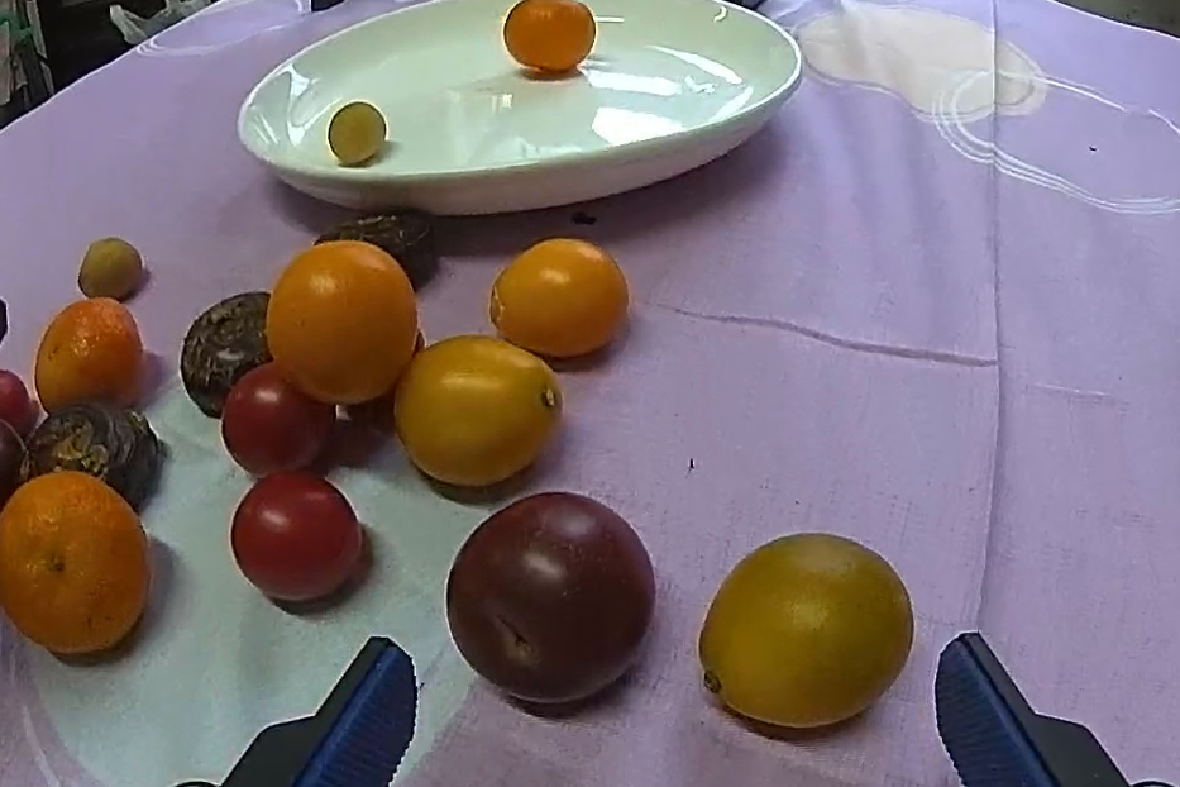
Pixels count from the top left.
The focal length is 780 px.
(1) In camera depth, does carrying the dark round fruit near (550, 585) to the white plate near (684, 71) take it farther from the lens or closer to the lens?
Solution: farther
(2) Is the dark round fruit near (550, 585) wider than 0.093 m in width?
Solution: no
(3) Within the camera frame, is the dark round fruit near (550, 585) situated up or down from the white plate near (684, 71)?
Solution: down
